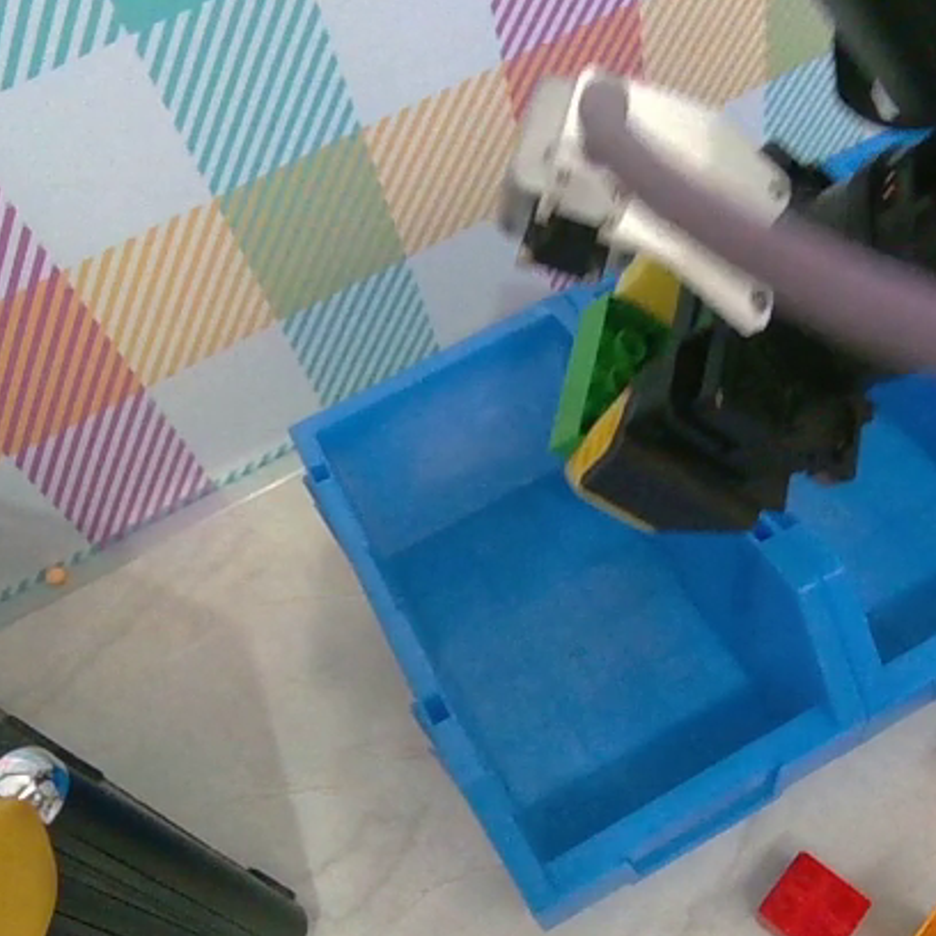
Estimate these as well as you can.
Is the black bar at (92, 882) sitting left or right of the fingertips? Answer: That's left.
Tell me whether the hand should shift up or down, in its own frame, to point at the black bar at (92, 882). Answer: It's down in the gripper's frame.
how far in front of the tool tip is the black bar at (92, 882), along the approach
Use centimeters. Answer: Estimated 12 centimeters.
